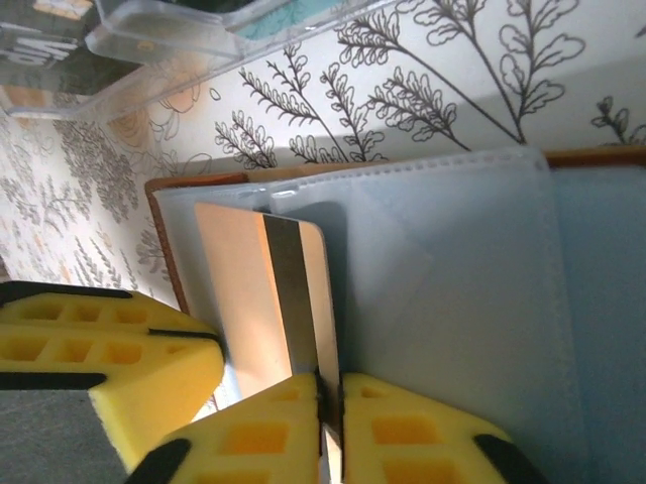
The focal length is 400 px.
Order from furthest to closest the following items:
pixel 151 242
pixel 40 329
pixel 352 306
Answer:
pixel 151 242 → pixel 40 329 → pixel 352 306

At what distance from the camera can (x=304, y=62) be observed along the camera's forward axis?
0.267 feet

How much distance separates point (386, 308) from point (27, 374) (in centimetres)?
8.7

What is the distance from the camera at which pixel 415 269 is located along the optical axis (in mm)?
69

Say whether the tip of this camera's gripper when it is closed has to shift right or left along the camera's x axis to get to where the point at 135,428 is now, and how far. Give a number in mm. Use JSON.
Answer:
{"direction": "left", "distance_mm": 51}

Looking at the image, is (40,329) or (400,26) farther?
(40,329)

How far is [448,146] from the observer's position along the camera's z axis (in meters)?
0.067

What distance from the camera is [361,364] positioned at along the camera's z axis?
0.085 meters

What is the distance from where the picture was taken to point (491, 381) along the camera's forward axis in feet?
0.213

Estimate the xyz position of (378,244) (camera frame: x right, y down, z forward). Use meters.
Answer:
(0.010, 0.001, 0.072)

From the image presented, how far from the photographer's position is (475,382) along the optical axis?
67 millimetres

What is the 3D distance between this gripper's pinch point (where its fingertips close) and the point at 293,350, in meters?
0.013

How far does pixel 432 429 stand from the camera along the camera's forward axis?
68 millimetres

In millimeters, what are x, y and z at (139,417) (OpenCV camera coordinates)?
(-49, 47, 103)

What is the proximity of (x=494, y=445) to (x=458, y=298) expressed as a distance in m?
0.023

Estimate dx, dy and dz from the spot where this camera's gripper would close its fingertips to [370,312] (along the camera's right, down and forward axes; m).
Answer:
(0.008, -0.022, -0.015)

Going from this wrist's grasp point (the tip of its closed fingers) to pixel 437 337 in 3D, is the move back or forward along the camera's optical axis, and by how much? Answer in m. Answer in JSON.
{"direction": "back", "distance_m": 0.023}

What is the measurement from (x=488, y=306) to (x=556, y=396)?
0.053ft

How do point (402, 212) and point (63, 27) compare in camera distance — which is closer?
point (402, 212)

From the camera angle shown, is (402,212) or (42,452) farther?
(42,452)

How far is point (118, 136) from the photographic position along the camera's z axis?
15.3 cm

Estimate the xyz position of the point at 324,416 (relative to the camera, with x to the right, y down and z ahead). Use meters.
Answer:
(0.000, 0.041, 0.091)

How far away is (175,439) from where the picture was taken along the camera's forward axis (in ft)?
0.213

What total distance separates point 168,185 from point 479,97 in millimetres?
103

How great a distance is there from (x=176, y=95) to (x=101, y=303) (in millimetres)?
71

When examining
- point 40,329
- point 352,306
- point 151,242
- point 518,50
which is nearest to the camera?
point 518,50

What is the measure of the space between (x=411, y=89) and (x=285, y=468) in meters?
0.064
